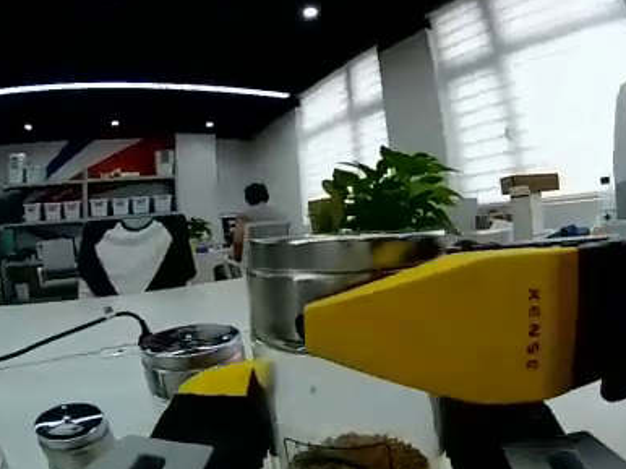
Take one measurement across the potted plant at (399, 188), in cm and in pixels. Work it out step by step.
True span ≈ 36.0 cm
Opposite edges: (324, 190), (447, 187)
Span in pixels = √((447 − 324)² + (190 − 187)²) = 123 px
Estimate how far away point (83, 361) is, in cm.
34.3
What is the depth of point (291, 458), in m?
0.074
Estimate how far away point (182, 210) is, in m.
4.572
